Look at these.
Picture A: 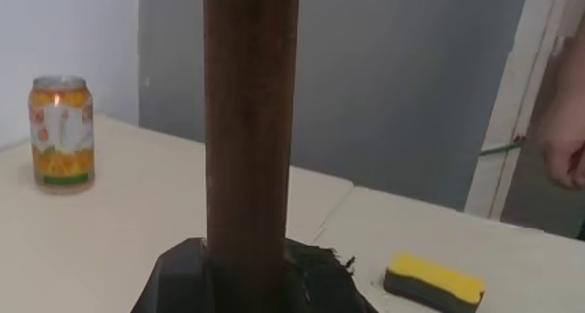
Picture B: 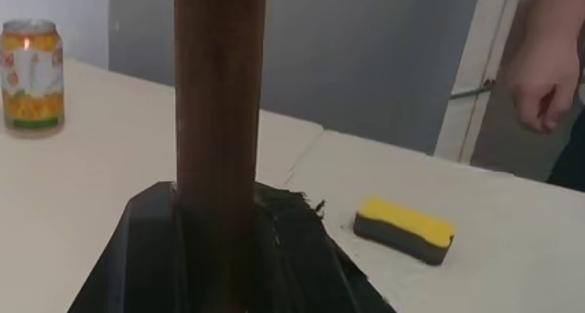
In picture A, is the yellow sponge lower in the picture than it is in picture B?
yes
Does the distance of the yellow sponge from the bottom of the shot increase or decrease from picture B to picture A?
decrease
